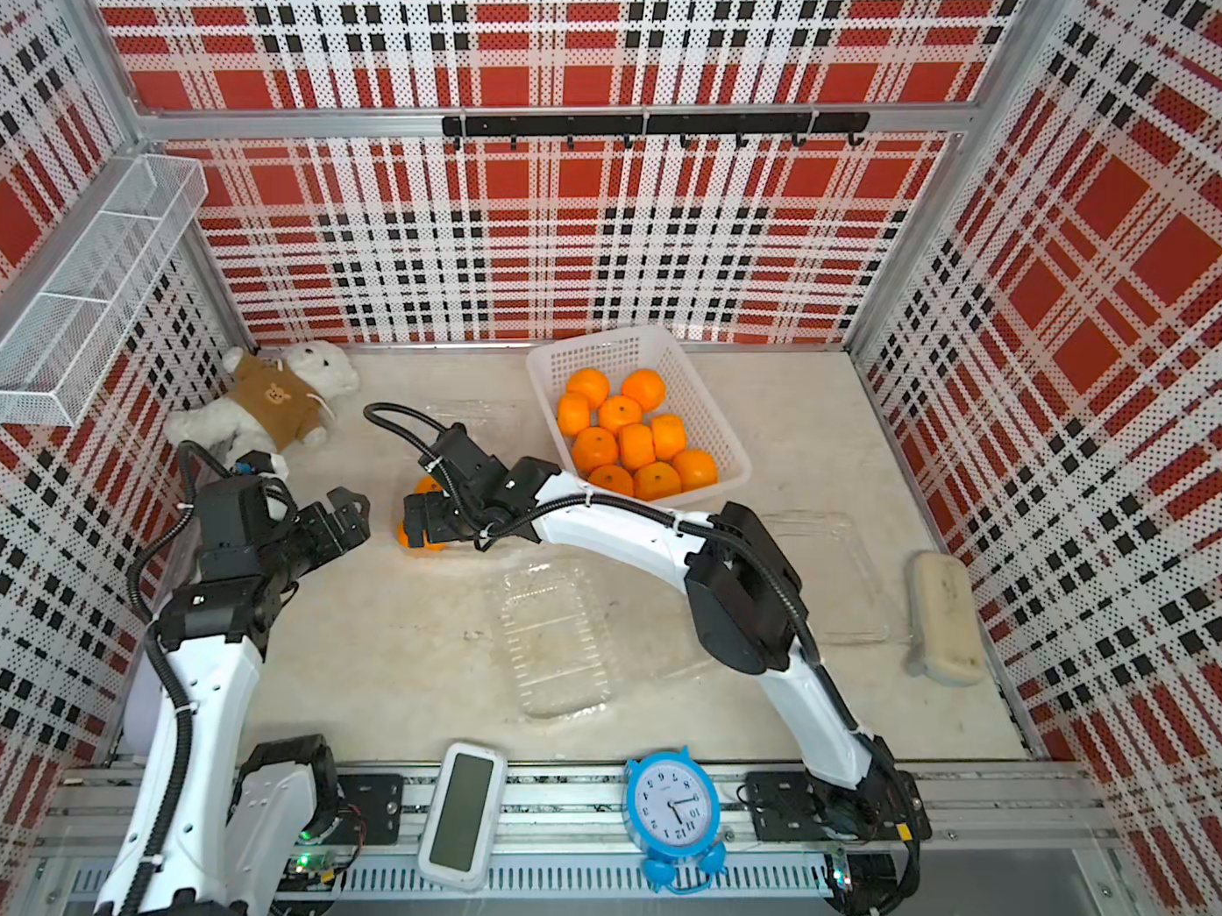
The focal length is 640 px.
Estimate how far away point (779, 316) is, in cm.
122.9
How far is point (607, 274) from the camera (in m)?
1.18
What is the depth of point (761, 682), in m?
0.58
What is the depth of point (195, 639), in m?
0.51
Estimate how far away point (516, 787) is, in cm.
78.2
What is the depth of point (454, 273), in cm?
116.8
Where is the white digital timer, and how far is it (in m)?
(468, 791), 0.723 m
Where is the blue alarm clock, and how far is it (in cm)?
(673, 802), 72.6 cm
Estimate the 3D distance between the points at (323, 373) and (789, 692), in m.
0.85
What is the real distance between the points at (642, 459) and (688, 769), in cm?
42.8
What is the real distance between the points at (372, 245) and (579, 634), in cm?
72.0
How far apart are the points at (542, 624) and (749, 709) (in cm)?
28.8
